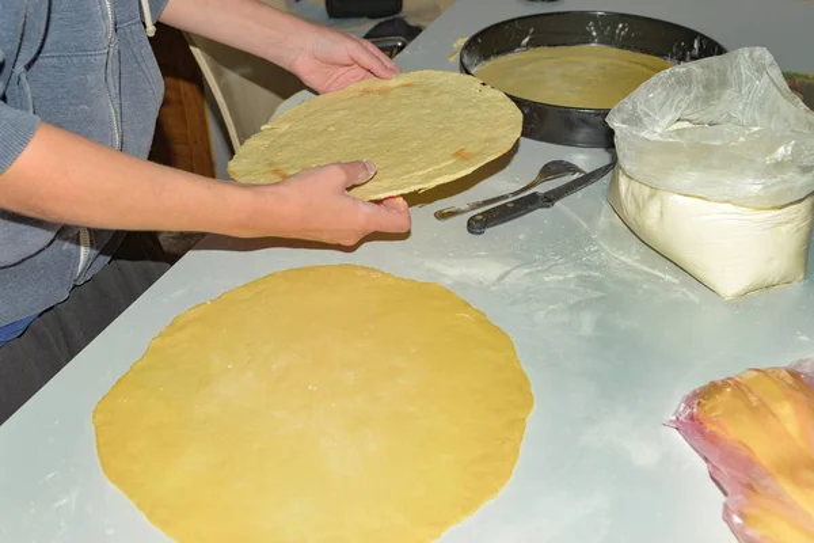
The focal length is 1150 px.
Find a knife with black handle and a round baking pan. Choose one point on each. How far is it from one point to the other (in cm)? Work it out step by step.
Knife with black handle: at (532, 201), depth ≈ 101.9 cm
Round baking pan: at (579, 33), depth ≈ 128.8 cm
Offset in the image plane ≈ 22.1 cm
Depth offset = 128.8 − 101.9 = 26.9 cm
Straight-line distance = √(offset in the image plane² + depth offset²) = √(22.1² + 26.9²) = 34.8 cm
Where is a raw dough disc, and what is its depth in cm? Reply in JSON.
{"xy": [387, 133], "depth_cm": 105.2}
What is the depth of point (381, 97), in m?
1.13
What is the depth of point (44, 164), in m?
0.81
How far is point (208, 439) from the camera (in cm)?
83.1
